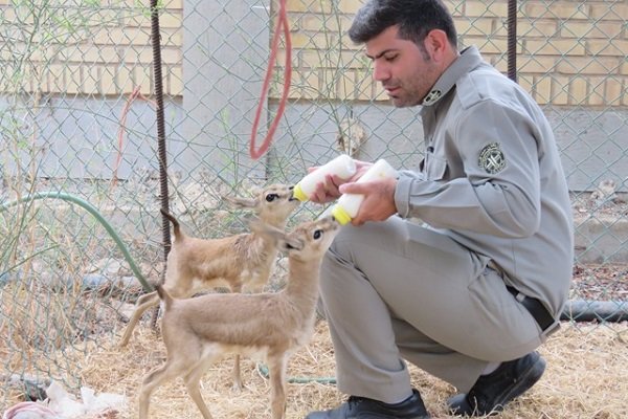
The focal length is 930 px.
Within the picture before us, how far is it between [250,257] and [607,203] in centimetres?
330

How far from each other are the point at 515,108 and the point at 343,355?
3.94ft

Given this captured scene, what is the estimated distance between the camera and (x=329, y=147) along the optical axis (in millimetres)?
5676

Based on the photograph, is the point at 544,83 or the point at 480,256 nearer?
the point at 480,256

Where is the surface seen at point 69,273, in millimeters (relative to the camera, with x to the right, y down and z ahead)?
(-1302, 343, 4941)

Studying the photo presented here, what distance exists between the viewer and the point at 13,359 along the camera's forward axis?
4.44 metres

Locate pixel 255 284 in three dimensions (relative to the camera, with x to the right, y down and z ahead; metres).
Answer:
(-0.30, 0.38, 4.71)

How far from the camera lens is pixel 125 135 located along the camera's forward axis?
6637 millimetres

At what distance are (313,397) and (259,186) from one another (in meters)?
1.85

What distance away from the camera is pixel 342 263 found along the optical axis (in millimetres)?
3660

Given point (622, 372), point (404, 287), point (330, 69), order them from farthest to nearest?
1. point (330, 69)
2. point (622, 372)
3. point (404, 287)

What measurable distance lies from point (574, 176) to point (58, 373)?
411cm

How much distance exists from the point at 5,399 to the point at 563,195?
253cm

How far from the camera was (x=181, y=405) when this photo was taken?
422 cm

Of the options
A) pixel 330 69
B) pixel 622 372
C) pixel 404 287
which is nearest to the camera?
pixel 404 287

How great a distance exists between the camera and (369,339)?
367cm

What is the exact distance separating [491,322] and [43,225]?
2.51 metres

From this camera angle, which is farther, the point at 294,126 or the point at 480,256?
the point at 294,126

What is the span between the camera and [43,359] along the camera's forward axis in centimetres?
453

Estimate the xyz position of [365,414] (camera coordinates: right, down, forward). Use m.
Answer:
(0.21, 0.83, 3.77)

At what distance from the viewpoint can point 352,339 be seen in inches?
145

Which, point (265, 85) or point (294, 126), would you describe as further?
point (294, 126)

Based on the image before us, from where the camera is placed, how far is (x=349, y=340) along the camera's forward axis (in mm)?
3701
